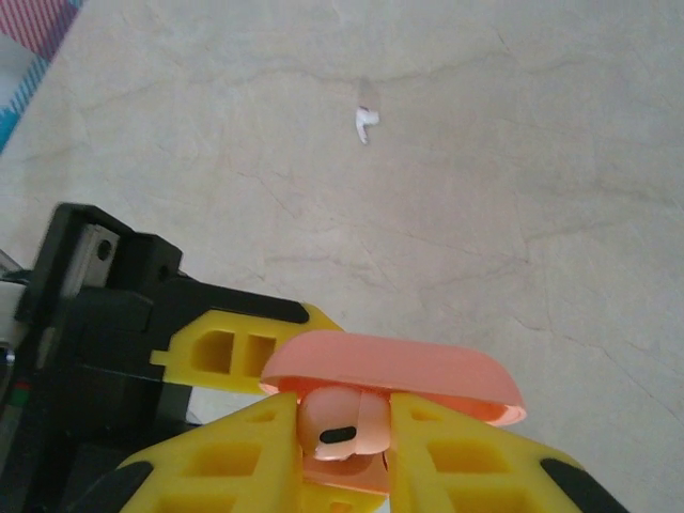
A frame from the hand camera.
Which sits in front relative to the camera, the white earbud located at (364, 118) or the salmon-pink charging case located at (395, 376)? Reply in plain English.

The salmon-pink charging case is closer.

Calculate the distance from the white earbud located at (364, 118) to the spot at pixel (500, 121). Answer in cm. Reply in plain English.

They're about 11.9 cm apart.

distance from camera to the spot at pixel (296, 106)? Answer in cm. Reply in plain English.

About 42.4 cm.

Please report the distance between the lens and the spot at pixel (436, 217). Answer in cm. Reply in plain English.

It's about 36.6 cm away.

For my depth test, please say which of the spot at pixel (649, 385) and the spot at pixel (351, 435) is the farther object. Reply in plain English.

That would be the spot at pixel (649, 385).

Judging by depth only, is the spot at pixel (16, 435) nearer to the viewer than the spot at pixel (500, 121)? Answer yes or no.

Yes.

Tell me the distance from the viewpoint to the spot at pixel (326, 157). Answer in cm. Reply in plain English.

It's roughly 40.6 cm from the lens.

